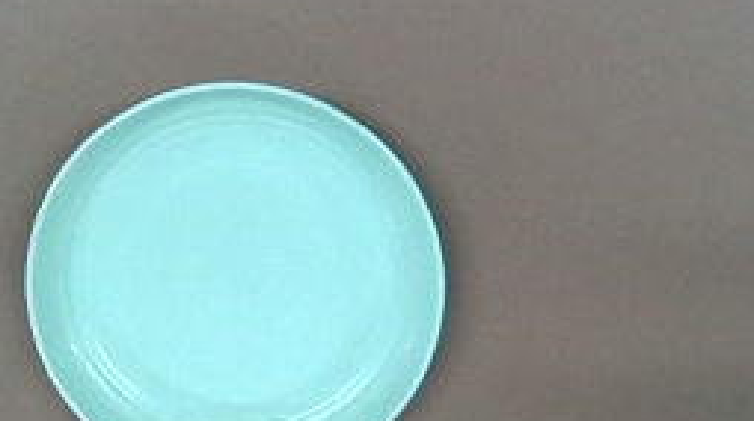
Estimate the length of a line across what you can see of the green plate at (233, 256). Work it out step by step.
Actual size ≈ 19.8 cm
Opposite edges: (28, 284), (443, 284)
Size in the image = 443 - 28 = 415 px
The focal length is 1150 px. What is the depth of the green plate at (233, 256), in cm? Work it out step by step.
Distance from the camera = focal length × actual size / size in the image = 1150 × 19.8 / 415 = 54.9 cm
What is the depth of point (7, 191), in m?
0.562
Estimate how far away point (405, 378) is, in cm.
55.9
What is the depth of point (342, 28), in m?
0.548
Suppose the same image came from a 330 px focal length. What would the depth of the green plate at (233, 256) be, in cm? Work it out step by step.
Distance from the camera = focal length × actual size / size in the image = 330 × 19.8 / 415 = 15.7 cm
